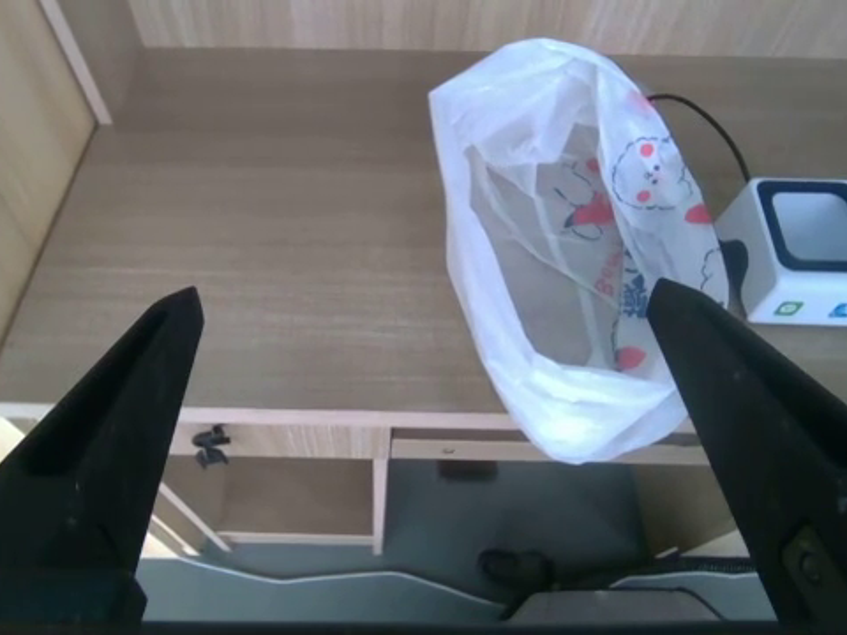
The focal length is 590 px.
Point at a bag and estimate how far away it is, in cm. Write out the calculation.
Position in the image: (563, 265)
Edge pixels: (507, 47), (652, 442)
Apparent span = sqrt((652 - 507)^2 + (442 - 47)^2) = 421 px
Real span ≈ 34.0 cm
Distance from the camera = focal length * real span / apparent span = 590 * 34.0 / 421 = 47.6 cm
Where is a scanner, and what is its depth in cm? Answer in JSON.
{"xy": [812, 247], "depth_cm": 47.0}
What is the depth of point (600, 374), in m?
0.353
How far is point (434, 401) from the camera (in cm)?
45.6
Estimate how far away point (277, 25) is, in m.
0.683
